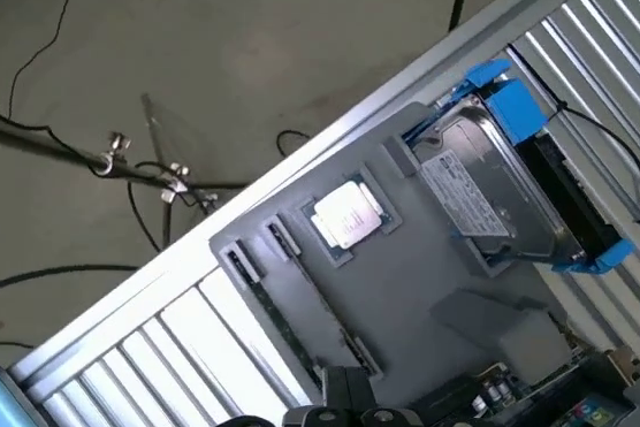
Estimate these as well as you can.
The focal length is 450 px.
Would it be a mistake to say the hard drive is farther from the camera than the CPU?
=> Yes.
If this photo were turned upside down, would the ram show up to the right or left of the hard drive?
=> Right.
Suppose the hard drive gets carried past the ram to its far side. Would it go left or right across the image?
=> Left.
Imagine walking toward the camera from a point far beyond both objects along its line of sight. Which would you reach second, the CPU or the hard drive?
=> The hard drive.
